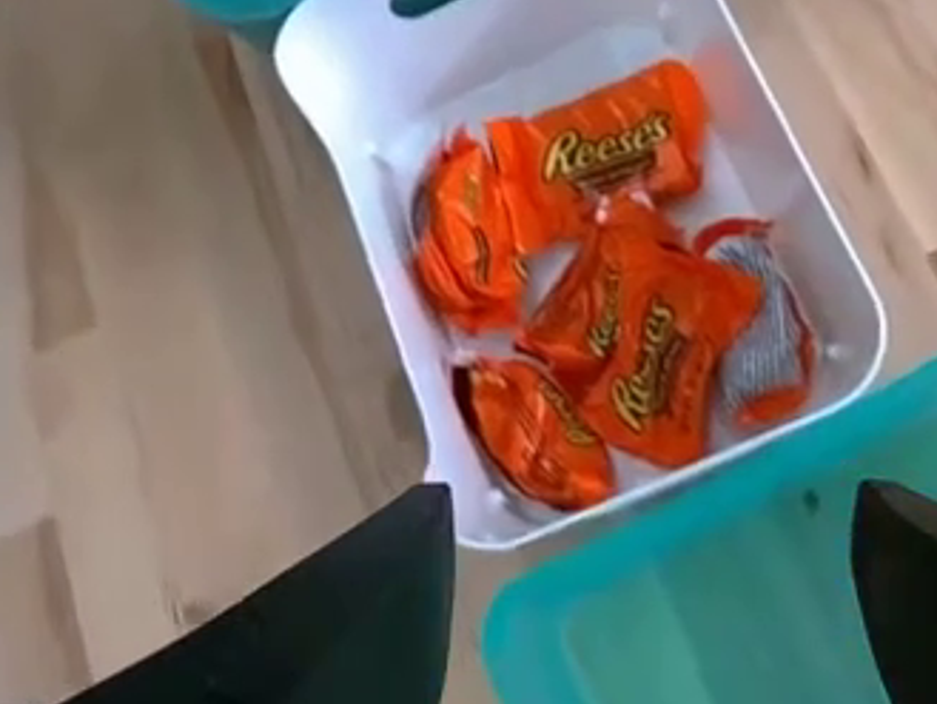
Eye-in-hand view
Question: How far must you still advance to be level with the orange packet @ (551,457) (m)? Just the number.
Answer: 0.191

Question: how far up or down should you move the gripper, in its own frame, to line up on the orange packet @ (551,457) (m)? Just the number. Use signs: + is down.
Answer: 0.087

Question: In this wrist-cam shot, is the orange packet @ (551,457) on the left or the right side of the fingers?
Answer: left

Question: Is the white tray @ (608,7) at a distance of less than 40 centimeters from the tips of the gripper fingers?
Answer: yes

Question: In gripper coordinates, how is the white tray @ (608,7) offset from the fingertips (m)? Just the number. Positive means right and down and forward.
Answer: -0.001, -0.059, 0.281

